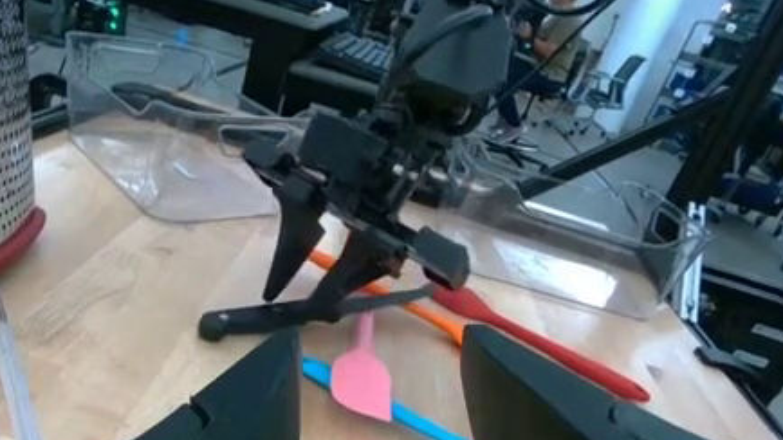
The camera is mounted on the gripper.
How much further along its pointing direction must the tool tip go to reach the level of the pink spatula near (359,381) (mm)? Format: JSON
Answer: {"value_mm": 211}
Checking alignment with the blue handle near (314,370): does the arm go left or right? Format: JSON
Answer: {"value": "left"}
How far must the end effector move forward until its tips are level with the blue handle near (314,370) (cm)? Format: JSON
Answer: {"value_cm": 22.4}
